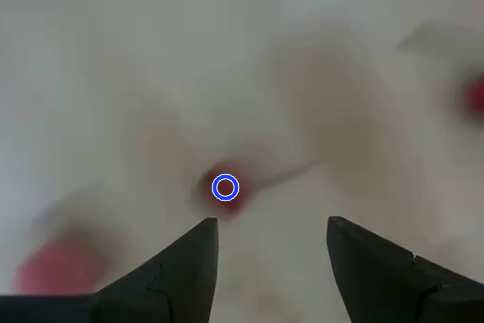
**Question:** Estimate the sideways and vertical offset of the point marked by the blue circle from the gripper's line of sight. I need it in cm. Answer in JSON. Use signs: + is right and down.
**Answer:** {"right_cm": -1.9, "down_cm": -0.3}

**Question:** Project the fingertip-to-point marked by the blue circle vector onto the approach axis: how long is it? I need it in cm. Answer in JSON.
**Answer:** {"result_cm": 2.9}

